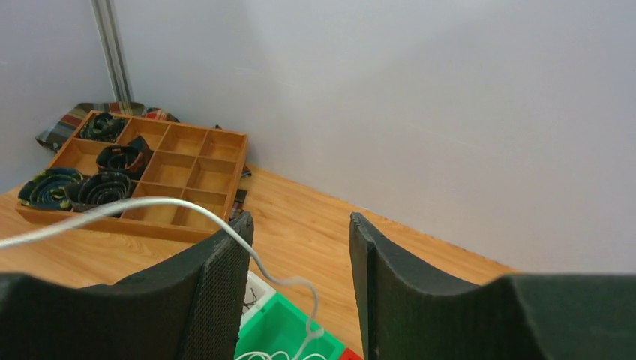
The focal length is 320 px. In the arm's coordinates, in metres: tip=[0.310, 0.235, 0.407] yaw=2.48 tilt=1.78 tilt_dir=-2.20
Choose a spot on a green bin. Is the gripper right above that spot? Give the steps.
Green bin: at (274, 330)
Where the gripper would land: below the image
Gap right in the image: about 0.001 m
Gap up in the image: about 0.129 m
Image right, in the arm's axes = (cos(yaw), sin(yaw)) = (cos(2.48), sin(2.48)) = (-0.789, 0.614)
Image up, in the arm's axes = (-sin(yaw), cos(yaw)) = (-0.614, -0.789)
Move = gap right * image right + gap up * image up = 0.001 * (-0.789, 0.614) + 0.129 * (-0.614, -0.789) = (-0.080, -0.101) m
Goal = tip + move = (0.310, 0.235) + (-0.080, -0.101) = (0.230, 0.134) m
Length of the move = sqrt((-0.080)^2 + (-0.101)^2) = 0.129 m
Lined up (within 0.02 m)? 0.129 >= 0.02, so no
